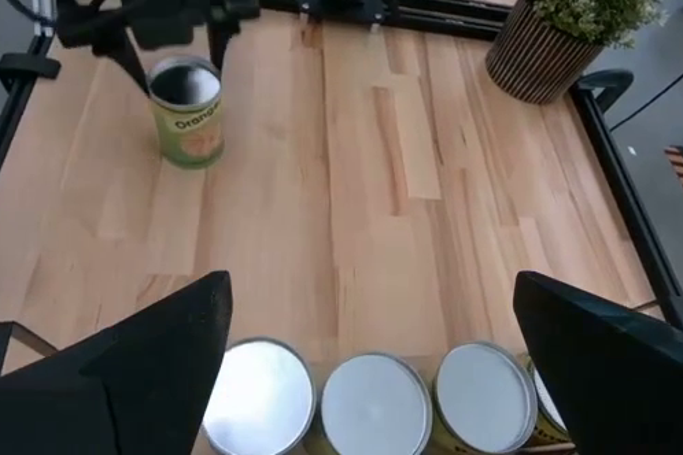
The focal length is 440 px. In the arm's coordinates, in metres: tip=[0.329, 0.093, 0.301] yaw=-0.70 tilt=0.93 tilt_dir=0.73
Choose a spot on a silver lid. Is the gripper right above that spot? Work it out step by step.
Silver lid: pixel (376, 414)
Going straight down, the gripper lands at: (300, 400)
Offset right in the picture: about 0.046 m
Offset up in the picture: about -0.006 m
Picture right, in the arm's axes = (cos(yaw), sin(yaw)) = (cos(-0.70), sin(-0.70)) = (0.765, -0.644)
Picture up, in the arm's axes = (-sin(yaw), cos(yaw)) = (0.644, 0.765)
Move = offset right * picture right + offset up * picture up = 0.046 * (0.765, -0.644) + (-0.006) * (0.644, 0.765) = (0.031, -0.034) m
New position = tip + move = (0.329, 0.093) + (0.031, -0.034) = (0.360, 0.059) m
Length of the move = sqrt(0.031^2 + (-0.034)^2) = 0.046 m
Lined up (within 0.02 m)? 0.046 >= 0.02, so no
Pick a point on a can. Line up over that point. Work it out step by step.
Can: pixel (184, 85)
Going straight down, the gripper lands at: (300, 400)
Offset right in the picture: about -0.118 m
Offset up in the picture: about 0.275 m
Picture right, in the arm's axes = (cos(yaw), sin(yaw)) = (cos(-0.70), sin(-0.70)) = (0.765, -0.644)
Picture up, in the arm's axes = (-sin(yaw), cos(yaw)) = (0.644, 0.765)
Move = offset right * picture right + offset up * picture up = -0.118 * (0.765, -0.644) + 0.275 * (0.644, 0.765) = (0.087, 0.286) m
New position = tip + move = (0.329, 0.093) + (0.087, 0.286) = (0.416, 0.379) m
Length of the move = sqrt(0.087^2 + 0.286^2) = 0.299 m
Lined up already (within 0.02 m)? 0.299 >= 0.02, so no
